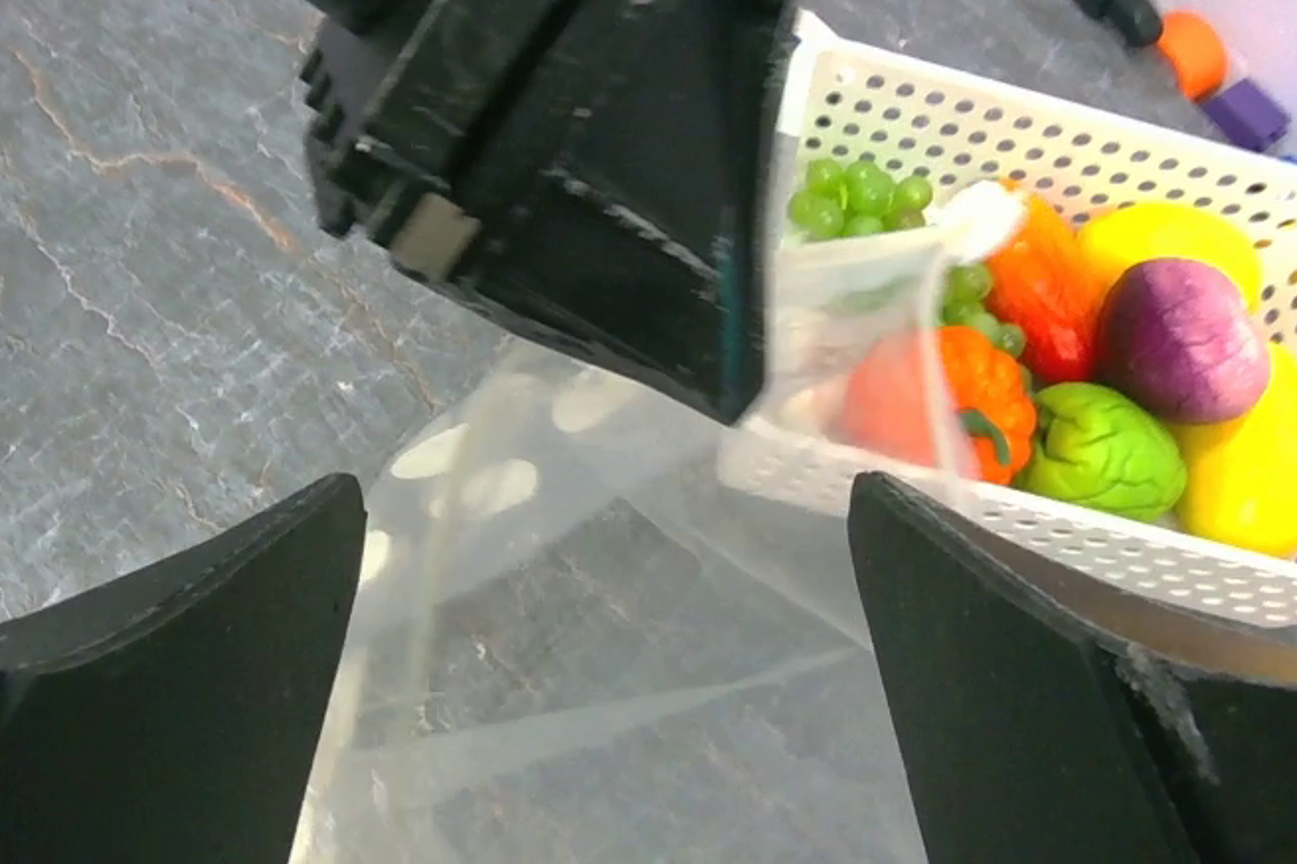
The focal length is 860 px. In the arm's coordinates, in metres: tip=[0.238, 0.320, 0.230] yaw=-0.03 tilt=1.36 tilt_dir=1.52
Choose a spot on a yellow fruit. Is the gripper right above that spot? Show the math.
Yellow fruit: pixel (1157, 230)
Where the gripper would land: (538, 676)
Offset right in the image ≈ 0.283 m
Offset up in the image ≈ 0.202 m
Image right, in the arm's axes = (cos(yaw), sin(yaw)) = (cos(-0.03), sin(-0.03)) = (1.000, -0.030)
Image up, in the arm's axes = (-sin(yaw), cos(yaw)) = (0.030, 1.000)
Move = offset right * image right + offset up * image up = 0.283 * (1.000, -0.030) + 0.202 * (0.030, 1.000) = (0.289, 0.194) m
Target = tip + move = (0.238, 0.320) + (0.289, 0.194) = (0.527, 0.514) m
Distance to move = sqrt(0.289^2 + 0.194^2) = 0.348 m
Lined up (within 0.02 m)? 0.348 >= 0.02, so no
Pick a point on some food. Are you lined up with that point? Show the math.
Food: pixel (1181, 345)
Where the gripper would land: (538, 676)
Offset right in the image ≈ 0.244 m
Offset up in the image ≈ 0.116 m
Image right, in the arm's axes = (cos(yaw), sin(yaw)) = (cos(-0.03), sin(-0.03)) = (1.000, -0.030)
Image up, in the arm's axes = (-sin(yaw), cos(yaw)) = (0.030, 1.000)
Move = offset right * image right + offset up * image up = 0.244 * (1.000, -0.030) + 0.116 * (0.030, 1.000) = (0.247, 0.109) m
Target = tip + move = (0.238, 0.320) + (0.247, 0.109) = (0.485, 0.429) m
Distance to move = sqrt(0.247^2 + 0.109^2) = 0.270 m
Lined up (within 0.02 m)? 0.270 >= 0.02, so no
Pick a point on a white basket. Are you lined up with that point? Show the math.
White basket: pixel (894, 111)
Where the gripper would land: (538, 676)
Offset right in the image ≈ 0.161 m
Offset up in the image ≈ 0.263 m
Image right, in the arm's axes = (cos(yaw), sin(yaw)) = (cos(-0.03), sin(-0.03)) = (1.000, -0.030)
Image up, in the arm's axes = (-sin(yaw), cos(yaw)) = (0.030, 1.000)
Move = offset right * image right + offset up * image up = 0.161 * (1.000, -0.030) + 0.263 * (0.030, 1.000) = (0.169, 0.258) m
Target = tip + move = (0.238, 0.320) + (0.169, 0.258) = (0.407, 0.578) m
Distance to move = sqrt(0.169^2 + 0.258^2) = 0.308 m
Lined up (within 0.02 m)? 0.308 >= 0.02, so no
